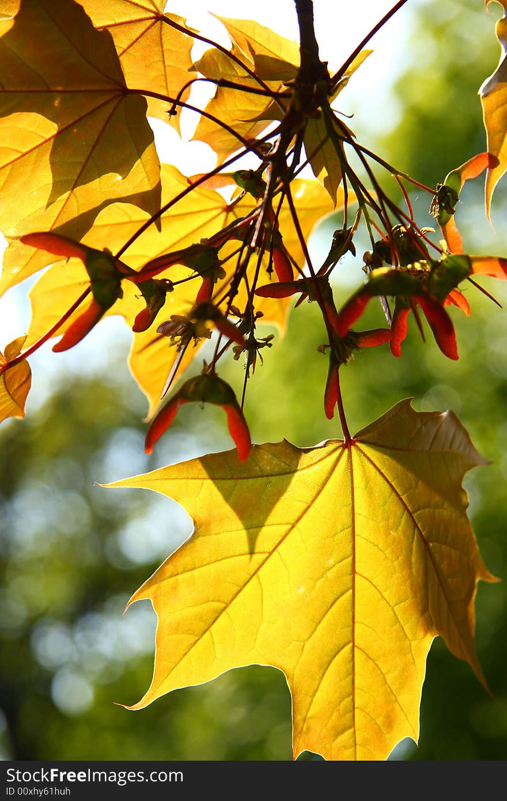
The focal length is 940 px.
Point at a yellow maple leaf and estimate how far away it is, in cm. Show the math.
Pixel: (325, 573)
Opposite edges: (133, 708), (482, 461)
Size in the image = √((482 − 133)² + (708 − 461)²) = 428 px
Real size ≈ 12.1 cm
Distance from the camera = focal length × real size ÷ size in the image = 940 × 12.1 ÷ 428 = 26.6 cm
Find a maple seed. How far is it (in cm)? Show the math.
Pixel: (97, 275)
Opposite edges: (67, 236), (98, 320)
Size in the image = √((98 − 67)² + (320 − 236)²) = 90 px
Real size ≈ 2.0 cm
Distance from the camera = focal length × real size ÷ size in the image = 940 × 2.0 ÷ 90 = 20.9 cm
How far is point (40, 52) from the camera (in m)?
0.231
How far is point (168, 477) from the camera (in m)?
0.258
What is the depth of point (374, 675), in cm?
26.7
